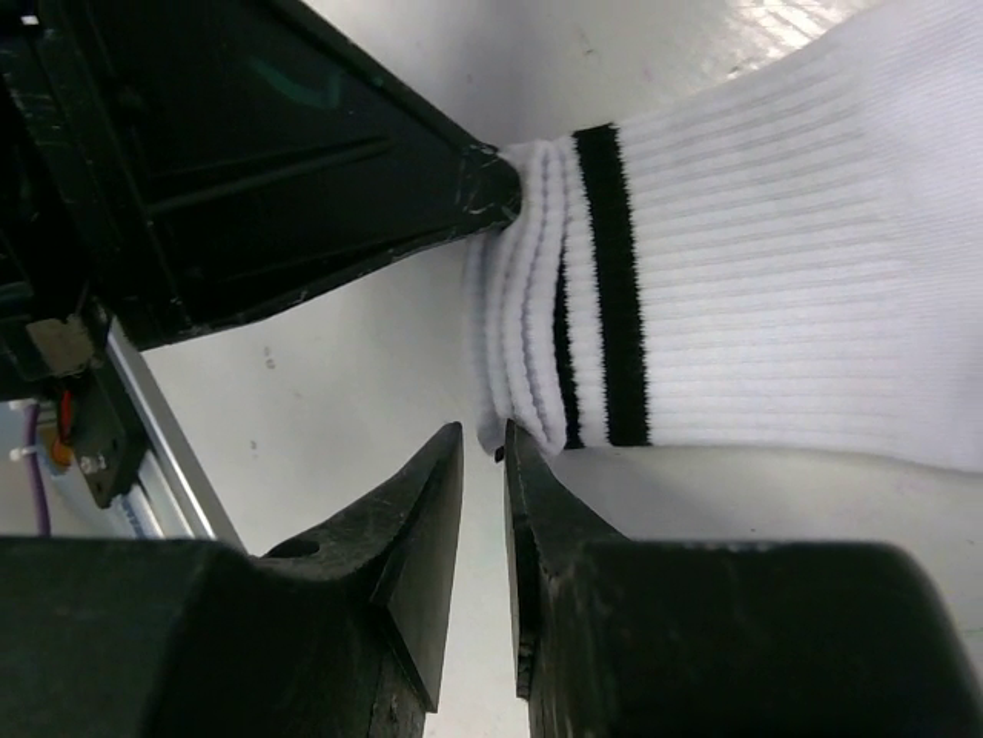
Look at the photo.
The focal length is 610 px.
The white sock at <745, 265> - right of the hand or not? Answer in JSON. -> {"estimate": true}
